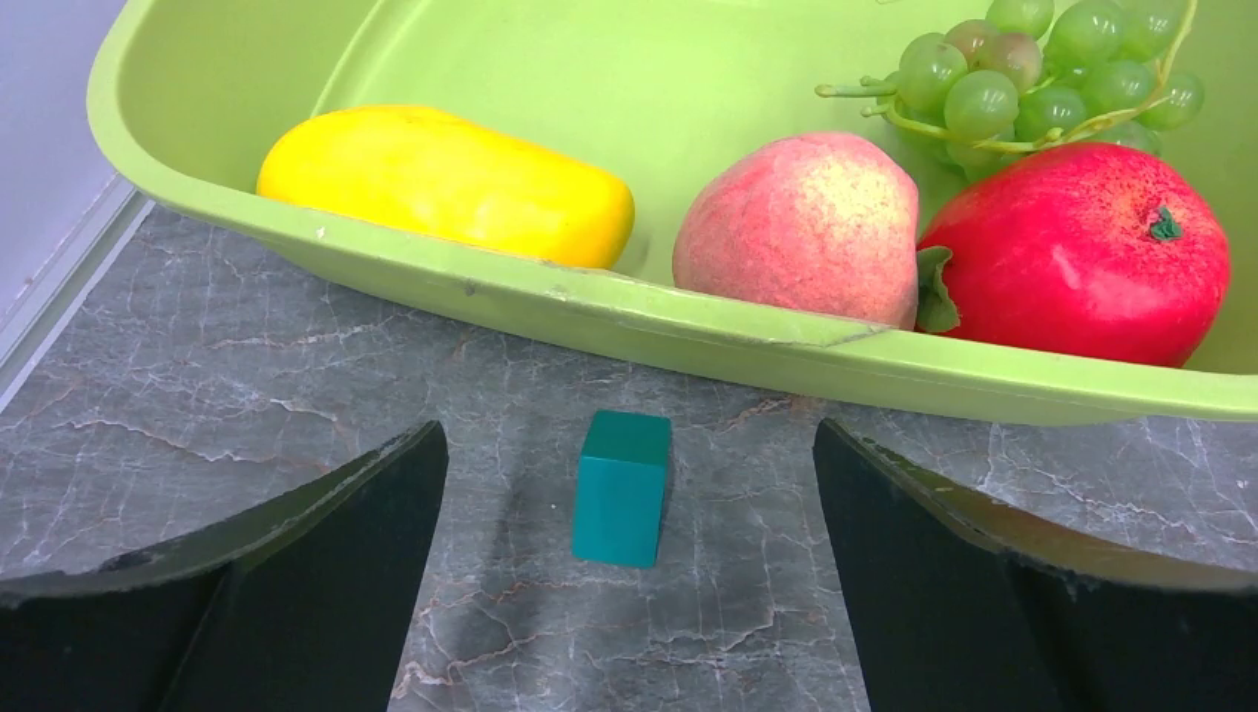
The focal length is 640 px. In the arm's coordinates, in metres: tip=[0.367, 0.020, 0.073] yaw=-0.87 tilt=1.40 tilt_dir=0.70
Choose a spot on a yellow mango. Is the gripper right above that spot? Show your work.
Yellow mango: pixel (447, 181)
Where the gripper would land: (632, 492)
Error right in the picture: about -0.054 m
Error up in the picture: about 0.082 m
Picture right, in the arm's axes = (cos(yaw), sin(yaw)) = (cos(-0.87), sin(-0.87)) = (0.645, -0.764)
Picture up, in the arm's axes = (-sin(yaw), cos(yaw)) = (0.764, 0.645)
Move = error right * picture right + error up * picture up = -0.054 * (0.645, -0.764) + 0.082 * (0.764, 0.645) = (0.028, 0.094) m
New position = tip + move = (0.367, 0.020) + (0.028, 0.094) = (0.395, 0.114) m
Distance to move = sqrt(0.028^2 + 0.094^2) = 0.098 m
Lined up (within 0.02 m)? 0.098 >= 0.02, so no
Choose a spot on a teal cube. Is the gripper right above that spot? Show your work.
Teal cube: pixel (623, 487)
Where the gripper would land: (632, 492)
Error right in the picture: about -0.002 m
Error up in the picture: about 0.002 m
Picture right, in the arm's axes = (cos(yaw), sin(yaw)) = (cos(-0.87), sin(-0.87)) = (0.645, -0.764)
Picture up, in the arm's axes = (-sin(yaw), cos(yaw)) = (0.764, 0.645)
Move = error right * picture right + error up * picture up = -0.002 * (0.645, -0.764) + 0.002 * (0.764, 0.645) = (0.000, 0.003) m
New position = tip + move = (0.367, 0.020) + (0.000, 0.003) = (0.367, 0.023) m
Distance to move = sqrt(0.000^2 + 0.003^2) = 0.003 m
Lined up (within 0.02 m)? 0.003 < 0.02, so yes
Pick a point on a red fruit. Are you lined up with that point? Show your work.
Red fruit: pixel (1074, 257)
Where the gripper would land: (632, 492)
Error right in the picture: about 0.109 m
Error up in the picture: about 0.040 m
Picture right, in the arm's axes = (cos(yaw), sin(yaw)) = (cos(-0.87), sin(-0.87)) = (0.645, -0.764)
Picture up, in the arm's axes = (-sin(yaw), cos(yaw)) = (0.764, 0.645)
Move = error right * picture right + error up * picture up = 0.109 * (0.645, -0.764) + 0.040 * (0.764, 0.645) = (0.101, -0.057) m
New position = tip + move = (0.367, 0.020) + (0.101, -0.057) = (0.468, -0.037) m
Distance to move = sqrt(0.101^2 + (-0.057)^2) = 0.116 m
Lined up (within 0.02 m)? 0.116 >= 0.02, so no
